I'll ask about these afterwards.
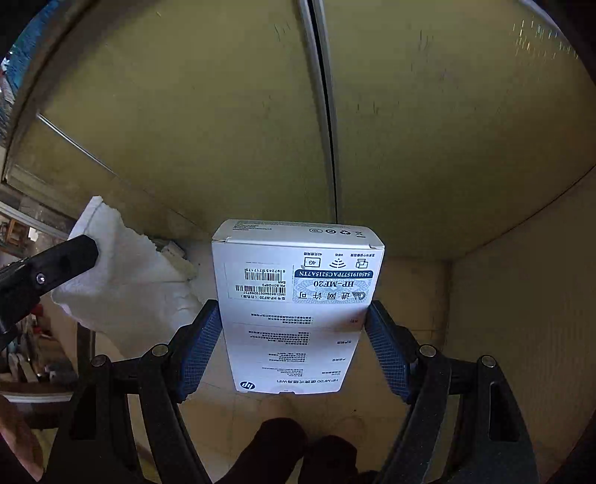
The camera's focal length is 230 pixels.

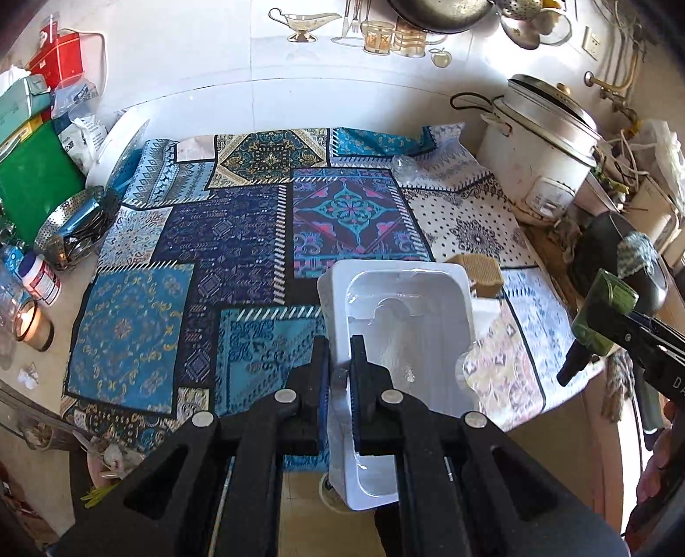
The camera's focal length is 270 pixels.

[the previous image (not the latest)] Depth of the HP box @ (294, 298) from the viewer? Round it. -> Around 4 inches.
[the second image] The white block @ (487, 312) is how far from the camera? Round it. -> Somewhere near 10 inches.
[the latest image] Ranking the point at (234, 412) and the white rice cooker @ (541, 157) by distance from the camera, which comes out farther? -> The white rice cooker @ (541, 157), by depth.
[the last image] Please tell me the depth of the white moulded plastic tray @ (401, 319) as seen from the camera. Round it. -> 6 inches or so.
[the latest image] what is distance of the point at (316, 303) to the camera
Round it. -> Its depth is about 12 inches.
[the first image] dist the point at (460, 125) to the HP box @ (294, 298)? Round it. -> That's roughly 6 inches.
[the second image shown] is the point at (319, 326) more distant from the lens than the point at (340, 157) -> no
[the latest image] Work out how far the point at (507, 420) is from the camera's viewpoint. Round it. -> The point at (507, 420) sits about 9 inches away.
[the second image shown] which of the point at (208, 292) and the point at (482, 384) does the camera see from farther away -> The point at (208, 292) is the more distant one.
